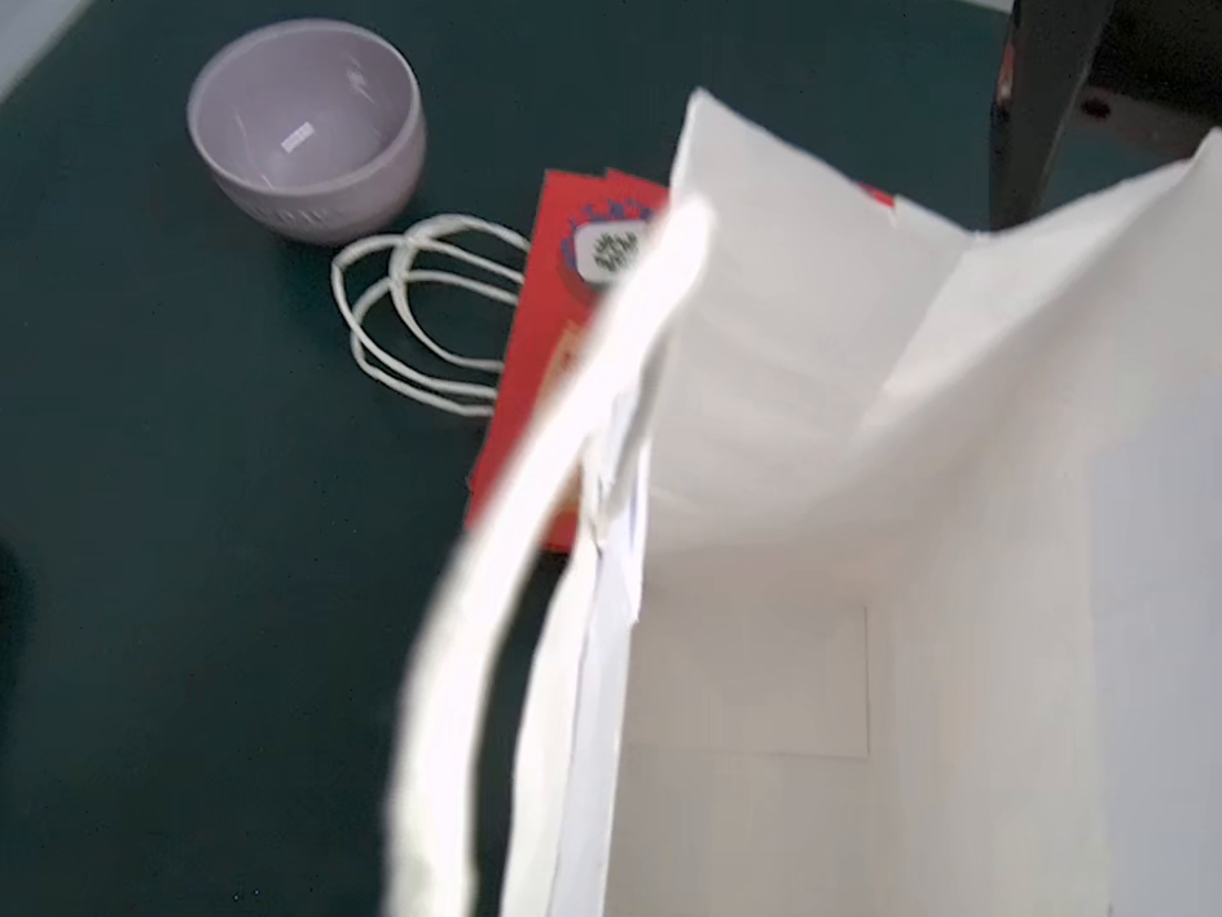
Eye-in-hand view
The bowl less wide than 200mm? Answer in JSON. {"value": true}
